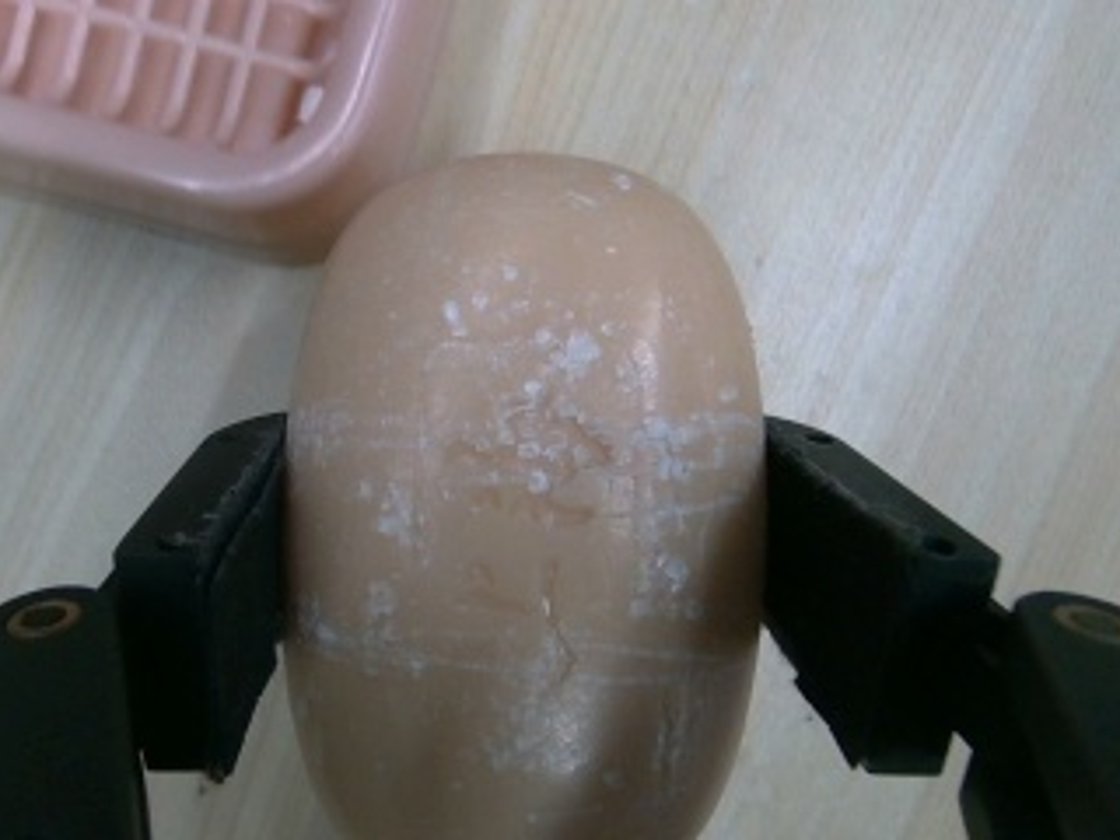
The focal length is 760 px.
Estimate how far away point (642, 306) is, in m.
0.078
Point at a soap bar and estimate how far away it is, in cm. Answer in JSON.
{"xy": [526, 411], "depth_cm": 7.6}
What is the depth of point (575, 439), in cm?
7.5
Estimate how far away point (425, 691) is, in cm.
7.5
